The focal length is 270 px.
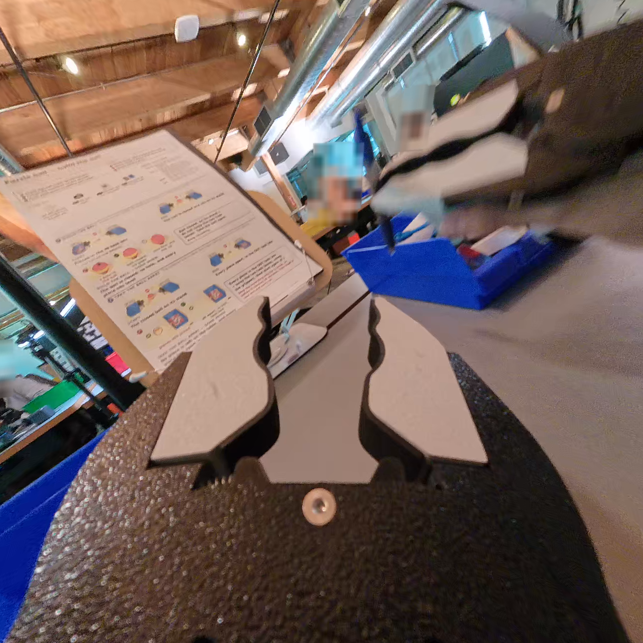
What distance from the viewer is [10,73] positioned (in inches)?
104.94

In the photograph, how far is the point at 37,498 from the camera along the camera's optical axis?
0.995ft

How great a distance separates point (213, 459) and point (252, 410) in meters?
0.014

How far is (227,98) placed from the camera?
492.9 centimetres

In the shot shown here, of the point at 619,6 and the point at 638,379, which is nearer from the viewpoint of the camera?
the point at 638,379

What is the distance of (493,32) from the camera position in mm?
4636

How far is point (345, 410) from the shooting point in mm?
294

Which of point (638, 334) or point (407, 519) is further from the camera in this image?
point (638, 334)

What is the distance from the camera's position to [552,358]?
0.711ft

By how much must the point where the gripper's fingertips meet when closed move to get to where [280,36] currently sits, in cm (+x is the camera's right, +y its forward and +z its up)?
(-64.8, 408.8, 446.7)

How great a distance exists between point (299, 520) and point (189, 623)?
0.062ft

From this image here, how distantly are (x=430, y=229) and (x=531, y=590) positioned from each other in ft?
1.483

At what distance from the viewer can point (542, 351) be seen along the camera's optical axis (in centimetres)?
22.7

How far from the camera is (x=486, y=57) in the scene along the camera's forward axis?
4482 mm

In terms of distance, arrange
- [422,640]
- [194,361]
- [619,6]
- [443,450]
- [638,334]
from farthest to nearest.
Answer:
1. [619,6]
2. [638,334]
3. [194,361]
4. [443,450]
5. [422,640]

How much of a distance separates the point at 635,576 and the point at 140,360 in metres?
0.430

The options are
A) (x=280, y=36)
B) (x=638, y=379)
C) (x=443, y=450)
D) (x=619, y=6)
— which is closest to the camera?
(x=443, y=450)

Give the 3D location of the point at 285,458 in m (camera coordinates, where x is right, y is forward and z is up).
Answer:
(-0.038, 0.279, -0.141)

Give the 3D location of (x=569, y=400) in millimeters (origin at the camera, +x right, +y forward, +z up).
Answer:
(169, 183, -54)

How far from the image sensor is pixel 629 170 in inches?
5.02

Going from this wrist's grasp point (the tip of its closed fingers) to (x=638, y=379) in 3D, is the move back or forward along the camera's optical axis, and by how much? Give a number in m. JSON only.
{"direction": "forward", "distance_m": 0.029}

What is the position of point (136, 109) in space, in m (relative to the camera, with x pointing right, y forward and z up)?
(-2.426, 3.543, 2.791)

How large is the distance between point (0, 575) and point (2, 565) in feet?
0.033

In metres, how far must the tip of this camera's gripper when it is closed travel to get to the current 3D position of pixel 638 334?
0.239

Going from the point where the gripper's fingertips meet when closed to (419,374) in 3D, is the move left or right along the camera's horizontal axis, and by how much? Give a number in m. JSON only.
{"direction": "right", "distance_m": 0.030}

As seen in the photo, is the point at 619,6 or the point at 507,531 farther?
the point at 619,6

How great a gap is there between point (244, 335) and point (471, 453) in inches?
3.00
